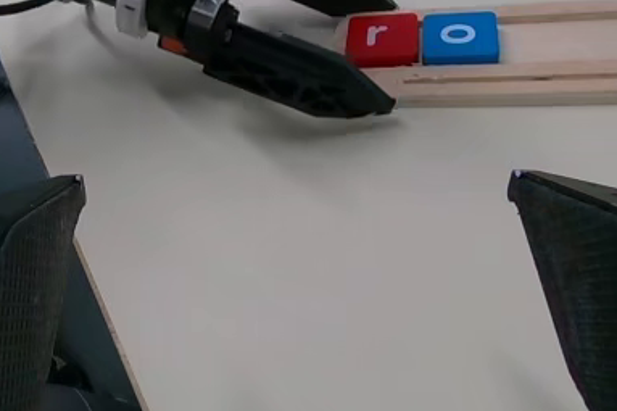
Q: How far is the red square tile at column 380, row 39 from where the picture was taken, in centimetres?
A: 29.9 cm.
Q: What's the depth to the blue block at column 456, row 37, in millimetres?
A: 288 mm.
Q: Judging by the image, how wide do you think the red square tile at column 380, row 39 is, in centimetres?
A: 3.3 cm.
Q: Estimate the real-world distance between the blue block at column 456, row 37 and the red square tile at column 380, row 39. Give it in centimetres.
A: 3.4 cm.
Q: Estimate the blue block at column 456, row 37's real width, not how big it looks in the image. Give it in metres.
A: 0.033 m.
